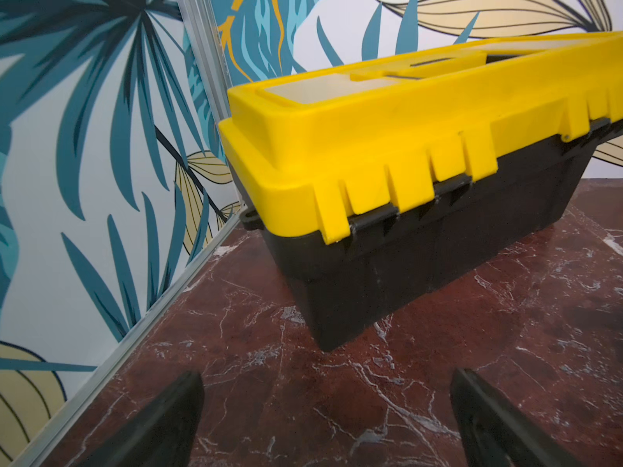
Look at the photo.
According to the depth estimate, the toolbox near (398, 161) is 13.2 cm from the camera.
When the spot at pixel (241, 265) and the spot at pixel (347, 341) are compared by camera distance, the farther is the spot at pixel (241, 265).
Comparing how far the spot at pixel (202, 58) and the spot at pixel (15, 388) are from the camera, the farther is the spot at pixel (202, 58).
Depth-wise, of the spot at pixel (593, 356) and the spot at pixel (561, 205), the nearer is the spot at pixel (593, 356).
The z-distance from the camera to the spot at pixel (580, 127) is 17.8 cm.
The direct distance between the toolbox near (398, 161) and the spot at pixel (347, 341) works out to 15.4 cm.
